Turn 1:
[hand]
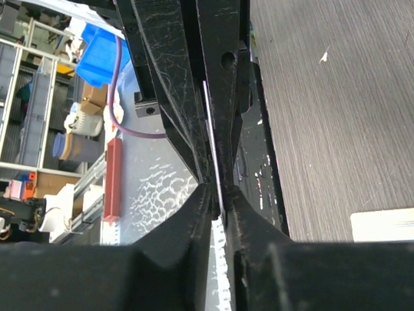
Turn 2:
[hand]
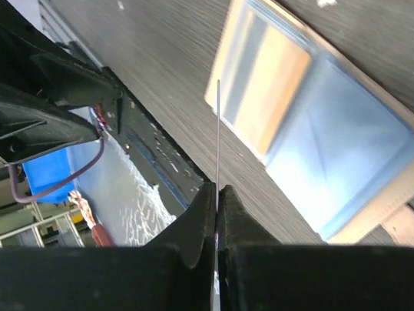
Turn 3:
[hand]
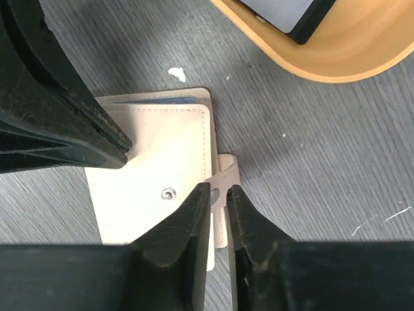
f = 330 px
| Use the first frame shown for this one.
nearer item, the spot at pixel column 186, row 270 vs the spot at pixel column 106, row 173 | The spot at pixel column 186, row 270 |
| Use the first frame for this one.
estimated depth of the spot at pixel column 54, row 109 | 396.2 centimetres |
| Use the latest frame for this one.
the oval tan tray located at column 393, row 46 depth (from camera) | 13.0 centimetres |
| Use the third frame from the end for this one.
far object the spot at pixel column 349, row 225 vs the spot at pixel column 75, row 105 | The spot at pixel column 75, row 105 |
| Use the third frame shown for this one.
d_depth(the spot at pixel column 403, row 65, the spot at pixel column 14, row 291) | 13.0 centimetres |
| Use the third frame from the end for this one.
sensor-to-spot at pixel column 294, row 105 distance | 41.0 centimetres |
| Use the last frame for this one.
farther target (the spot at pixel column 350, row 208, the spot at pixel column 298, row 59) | The spot at pixel column 350, row 208 |
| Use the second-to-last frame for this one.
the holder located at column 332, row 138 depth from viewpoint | 18.3 centimetres |
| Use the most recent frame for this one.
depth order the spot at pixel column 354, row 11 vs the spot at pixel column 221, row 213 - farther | The spot at pixel column 221, row 213 |
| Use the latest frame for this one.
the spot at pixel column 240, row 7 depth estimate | 14.9 centimetres |
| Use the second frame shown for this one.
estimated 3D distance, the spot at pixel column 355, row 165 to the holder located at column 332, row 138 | 1.9 centimetres |
